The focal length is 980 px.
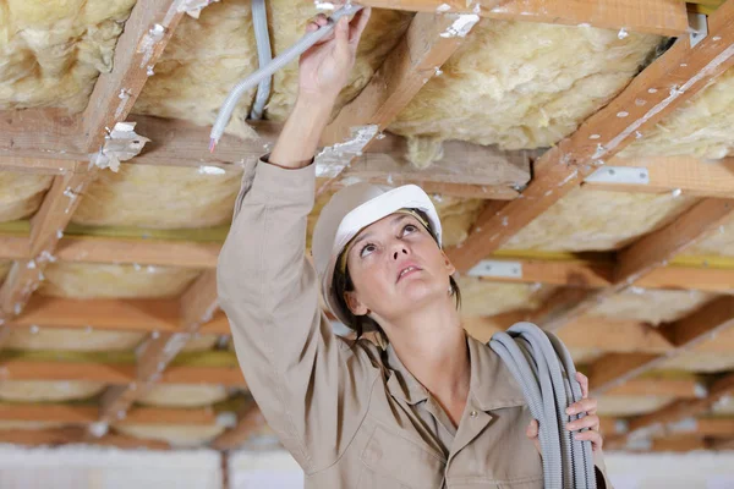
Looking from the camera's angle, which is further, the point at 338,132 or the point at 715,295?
the point at 715,295

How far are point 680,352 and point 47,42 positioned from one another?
3.41 m

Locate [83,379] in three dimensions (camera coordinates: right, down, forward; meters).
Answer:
(-1.33, 0.64, 4.63)

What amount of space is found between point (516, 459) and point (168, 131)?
1274mm

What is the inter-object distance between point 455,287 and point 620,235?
1.52m

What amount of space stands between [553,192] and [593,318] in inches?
68.7

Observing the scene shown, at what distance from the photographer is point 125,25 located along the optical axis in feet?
6.86

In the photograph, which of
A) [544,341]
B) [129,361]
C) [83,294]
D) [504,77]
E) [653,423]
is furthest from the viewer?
[653,423]

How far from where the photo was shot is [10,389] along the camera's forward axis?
5051 millimetres

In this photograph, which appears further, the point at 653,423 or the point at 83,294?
the point at 653,423

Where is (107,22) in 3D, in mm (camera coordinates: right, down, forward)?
(-554, -473, 2096)

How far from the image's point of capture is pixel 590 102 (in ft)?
8.29

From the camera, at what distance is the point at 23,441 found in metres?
5.77

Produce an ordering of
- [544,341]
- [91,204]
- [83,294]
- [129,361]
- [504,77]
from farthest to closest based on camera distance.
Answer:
1. [129,361]
2. [83,294]
3. [91,204]
4. [504,77]
5. [544,341]

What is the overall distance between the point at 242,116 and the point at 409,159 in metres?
0.50

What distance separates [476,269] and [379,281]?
5.69 ft

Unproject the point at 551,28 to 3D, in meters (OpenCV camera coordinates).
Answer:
(0.41, -0.48, 2.19)

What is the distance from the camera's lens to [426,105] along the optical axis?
8.34 ft

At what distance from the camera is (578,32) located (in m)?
2.22

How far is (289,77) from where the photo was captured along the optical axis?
236 cm

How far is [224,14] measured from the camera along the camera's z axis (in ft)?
6.82

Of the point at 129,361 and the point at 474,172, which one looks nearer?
the point at 474,172

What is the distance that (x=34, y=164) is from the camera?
8.19ft
